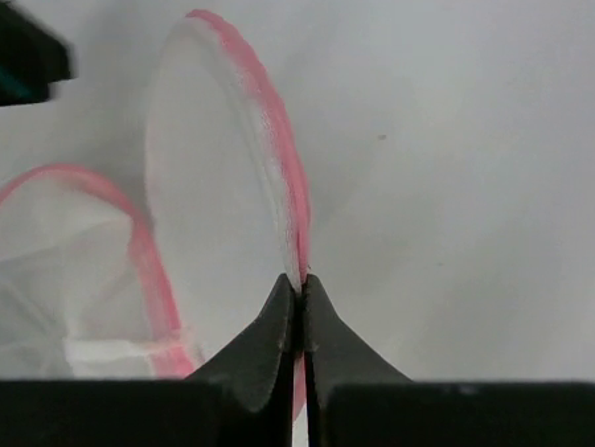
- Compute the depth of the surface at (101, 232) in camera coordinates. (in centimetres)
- around 28.1 centimetres
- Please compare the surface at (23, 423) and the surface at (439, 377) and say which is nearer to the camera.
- the surface at (23, 423)
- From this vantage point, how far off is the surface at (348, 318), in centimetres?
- around 30.5 centimetres
